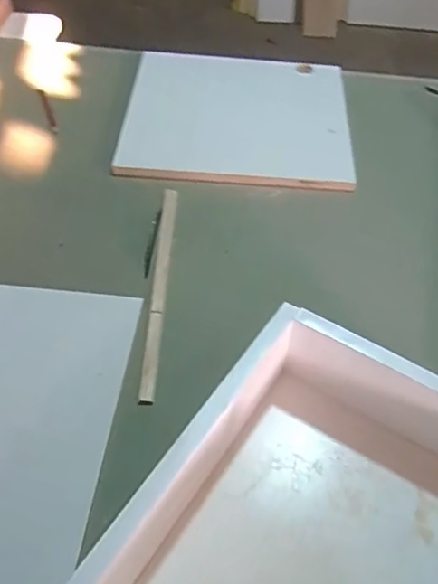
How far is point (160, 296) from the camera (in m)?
0.839
